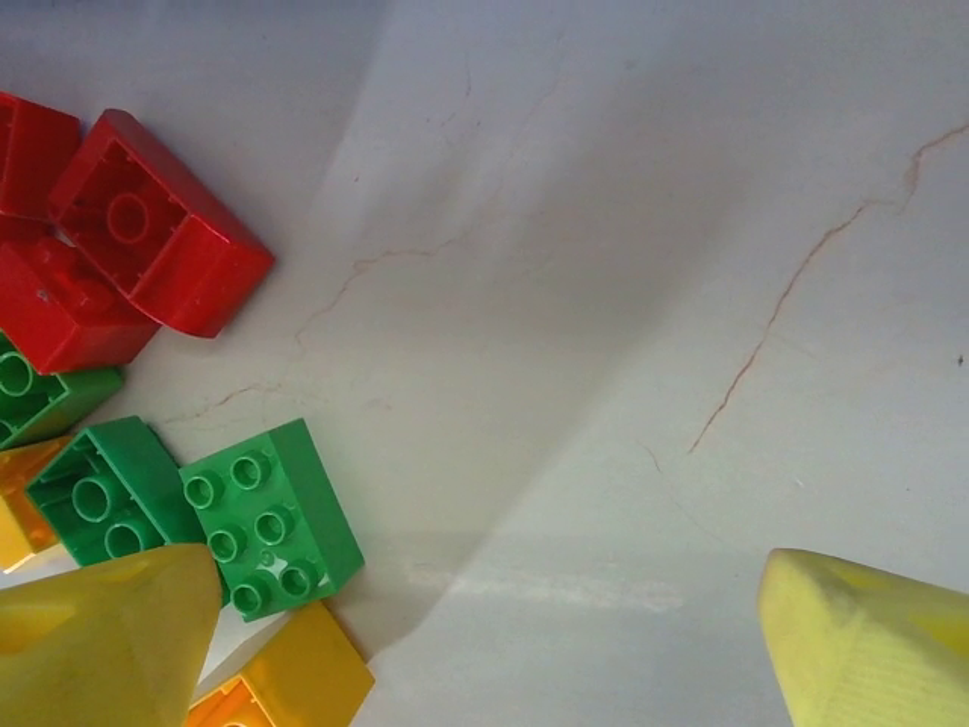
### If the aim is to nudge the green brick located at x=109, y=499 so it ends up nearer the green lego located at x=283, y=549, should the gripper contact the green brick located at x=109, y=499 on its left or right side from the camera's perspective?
left

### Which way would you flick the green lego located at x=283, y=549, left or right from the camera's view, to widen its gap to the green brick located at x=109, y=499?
right

